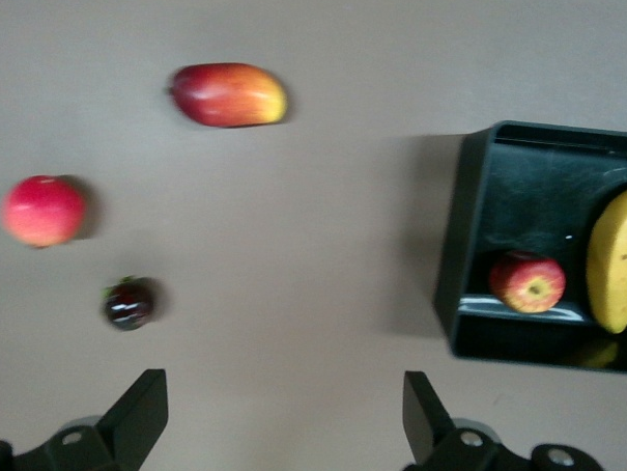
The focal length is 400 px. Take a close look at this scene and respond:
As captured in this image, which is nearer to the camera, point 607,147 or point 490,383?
point 607,147

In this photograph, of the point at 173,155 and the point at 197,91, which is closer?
the point at 197,91

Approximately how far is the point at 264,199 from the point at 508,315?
347mm

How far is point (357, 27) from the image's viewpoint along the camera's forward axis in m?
0.441

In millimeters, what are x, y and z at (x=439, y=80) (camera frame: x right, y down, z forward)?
(142, -174, 453)

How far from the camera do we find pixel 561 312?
51.9 centimetres

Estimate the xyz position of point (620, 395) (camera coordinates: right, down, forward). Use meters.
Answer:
(0.421, 0.220, 0.548)

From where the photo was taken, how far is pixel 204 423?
1.846 ft

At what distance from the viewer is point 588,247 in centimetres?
49.8

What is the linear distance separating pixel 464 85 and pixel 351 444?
49.5cm

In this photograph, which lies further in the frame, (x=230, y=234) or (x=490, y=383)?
(x=490, y=383)

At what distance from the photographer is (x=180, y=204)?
0.488 metres

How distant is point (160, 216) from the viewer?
0.492 meters

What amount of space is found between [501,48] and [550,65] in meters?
0.060

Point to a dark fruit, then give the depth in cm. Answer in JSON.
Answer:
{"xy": [130, 303], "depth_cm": 47.1}

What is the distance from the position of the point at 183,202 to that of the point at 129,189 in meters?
0.068

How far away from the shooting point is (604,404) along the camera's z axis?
55.1 centimetres

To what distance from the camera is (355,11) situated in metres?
0.437
